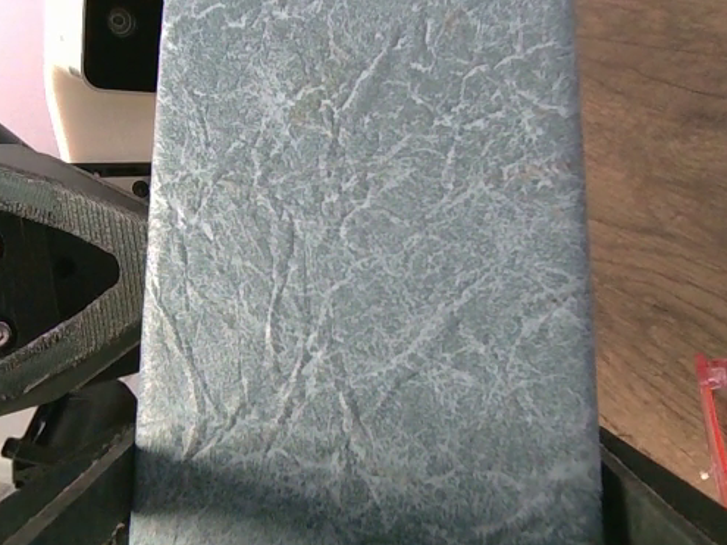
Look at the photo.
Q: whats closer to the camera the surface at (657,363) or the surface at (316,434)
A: the surface at (316,434)
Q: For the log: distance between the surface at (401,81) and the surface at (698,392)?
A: 26.5cm
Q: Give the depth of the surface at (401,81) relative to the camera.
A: 8.2cm
